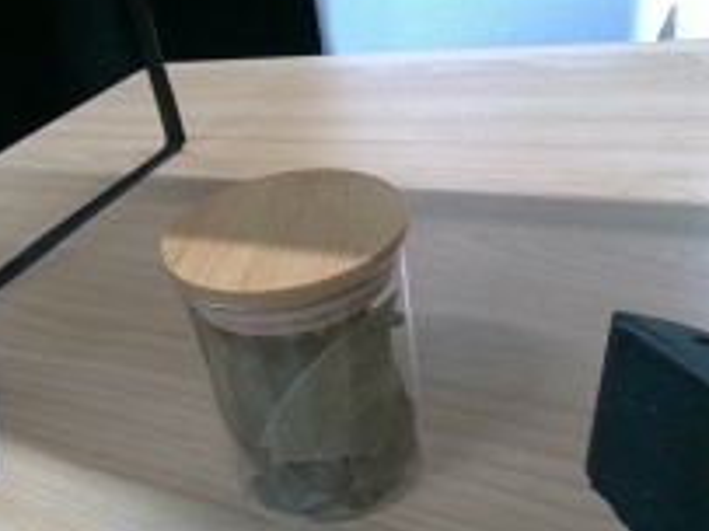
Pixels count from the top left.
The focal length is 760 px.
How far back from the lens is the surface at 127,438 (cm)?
26.6

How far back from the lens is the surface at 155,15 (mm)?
1567

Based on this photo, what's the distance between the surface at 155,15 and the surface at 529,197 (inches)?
54.2

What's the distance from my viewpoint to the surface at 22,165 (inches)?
20.9

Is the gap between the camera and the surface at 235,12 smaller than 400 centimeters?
yes

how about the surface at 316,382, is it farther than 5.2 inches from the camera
yes

